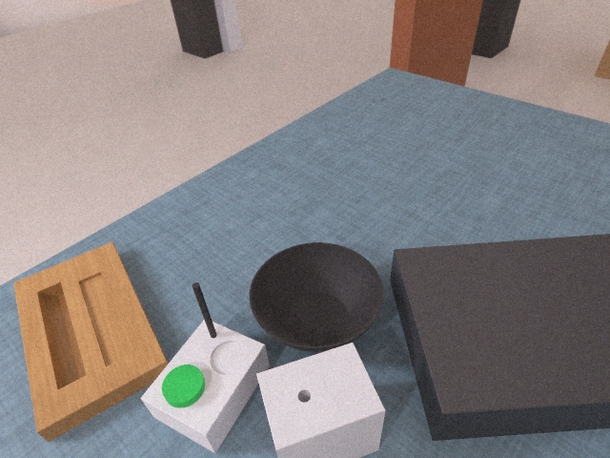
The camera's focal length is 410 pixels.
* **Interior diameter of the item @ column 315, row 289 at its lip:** 119 millimeters
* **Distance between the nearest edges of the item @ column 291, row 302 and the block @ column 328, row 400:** 14 millimeters
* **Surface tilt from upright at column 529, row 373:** 90 degrees
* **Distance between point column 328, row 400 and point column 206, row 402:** 101 millimeters
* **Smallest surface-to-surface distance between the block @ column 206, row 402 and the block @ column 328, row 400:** 22 millimeters
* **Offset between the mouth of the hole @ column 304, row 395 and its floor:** 13 millimeters
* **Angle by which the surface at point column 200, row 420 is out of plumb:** 90 degrees
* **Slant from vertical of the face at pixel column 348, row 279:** 36 degrees
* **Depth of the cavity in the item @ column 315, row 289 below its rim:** 44 millimeters
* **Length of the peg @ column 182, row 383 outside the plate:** 8 millimeters
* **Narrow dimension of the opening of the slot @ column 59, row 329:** 23 millimeters
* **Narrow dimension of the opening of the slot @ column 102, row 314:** 23 millimeters
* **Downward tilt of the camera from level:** 42 degrees
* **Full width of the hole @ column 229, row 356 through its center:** 32 millimeters
